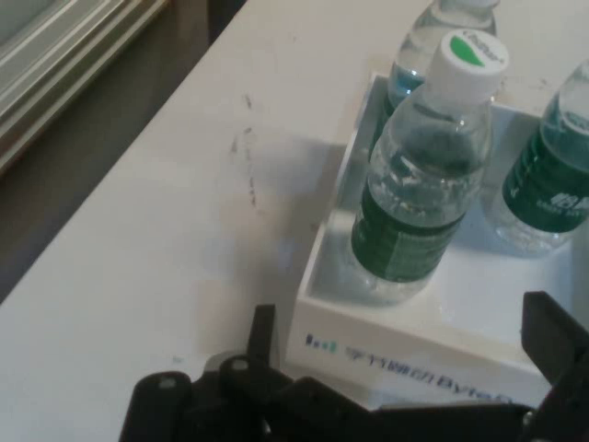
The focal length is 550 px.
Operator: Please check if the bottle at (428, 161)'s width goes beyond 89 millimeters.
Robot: no
